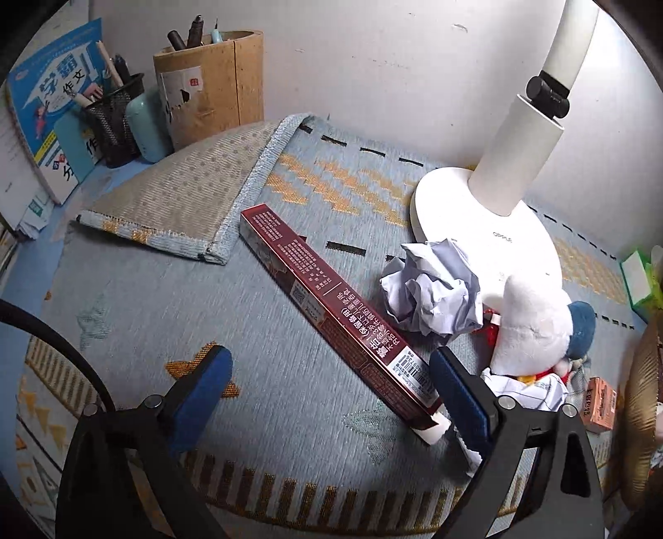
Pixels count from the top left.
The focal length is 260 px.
width (the long dark-red box)	2.9cm
more remote of the patterned mat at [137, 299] and the crumpled paper ball	the patterned mat
estimated depth of the long dark-red box	12.4cm
